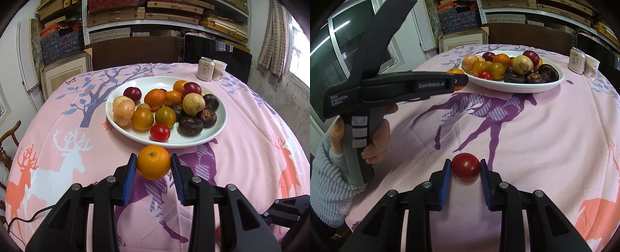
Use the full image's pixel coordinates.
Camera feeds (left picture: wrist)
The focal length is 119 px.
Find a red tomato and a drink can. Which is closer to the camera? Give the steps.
Red tomato: pixel (160, 132), depth ≈ 17.4 cm
Drink can: pixel (205, 69), depth ≈ 38.4 cm
Compare the depths: 17.4 < 38.4
Closer: red tomato
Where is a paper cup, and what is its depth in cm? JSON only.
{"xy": [219, 70], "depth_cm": 39.2}
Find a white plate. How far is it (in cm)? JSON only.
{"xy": [193, 144], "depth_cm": 15.2}
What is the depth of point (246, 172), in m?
0.15
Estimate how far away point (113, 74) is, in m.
0.43
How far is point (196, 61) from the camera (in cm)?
96.8
